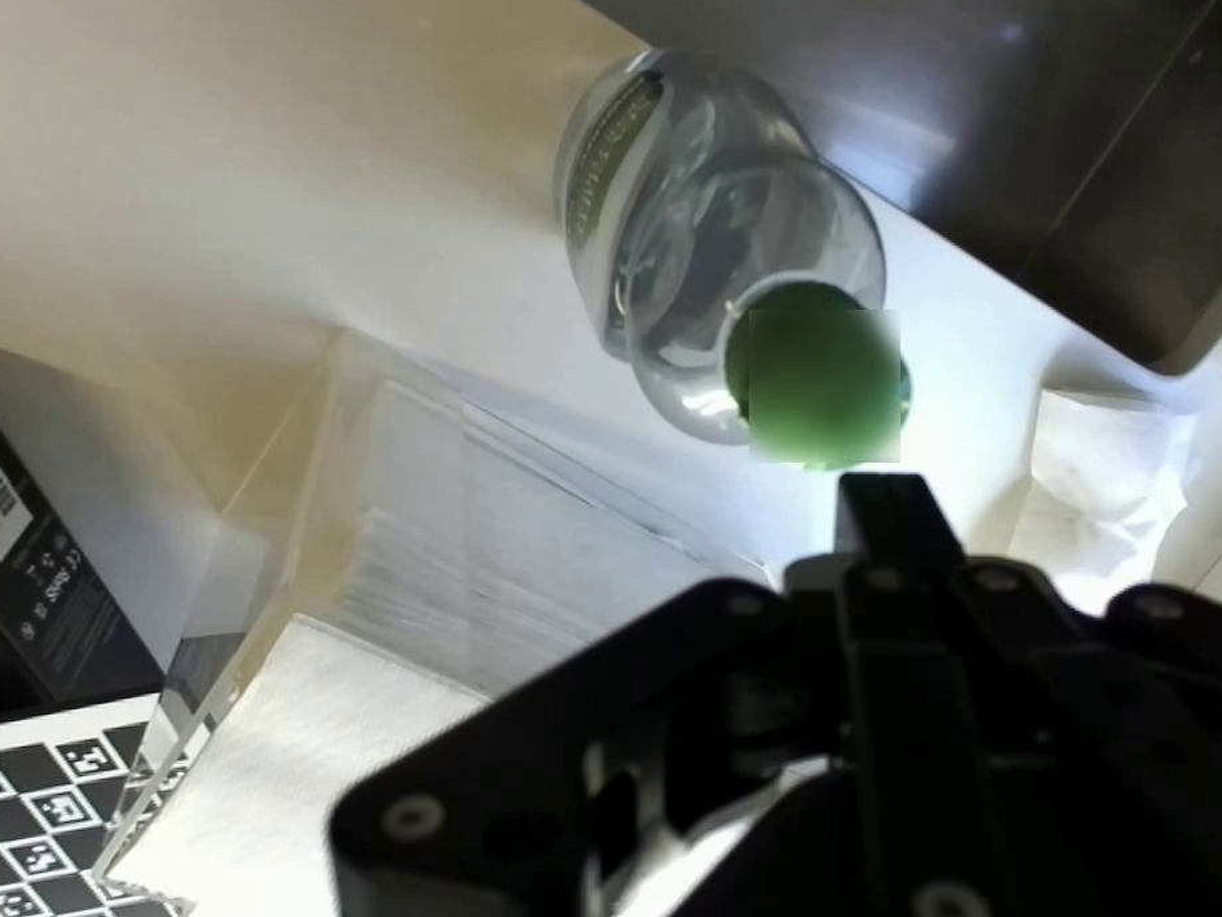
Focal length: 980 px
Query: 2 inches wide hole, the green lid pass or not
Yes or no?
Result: Yes.
